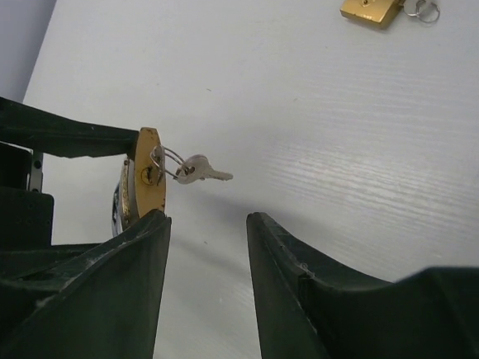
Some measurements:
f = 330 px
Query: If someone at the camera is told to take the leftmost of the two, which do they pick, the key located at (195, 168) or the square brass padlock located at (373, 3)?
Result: the key
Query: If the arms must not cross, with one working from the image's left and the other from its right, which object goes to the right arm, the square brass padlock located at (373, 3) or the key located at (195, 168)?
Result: the square brass padlock
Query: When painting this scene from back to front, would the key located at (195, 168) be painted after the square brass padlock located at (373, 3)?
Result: yes
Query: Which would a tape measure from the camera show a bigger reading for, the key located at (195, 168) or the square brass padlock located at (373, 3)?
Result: the square brass padlock
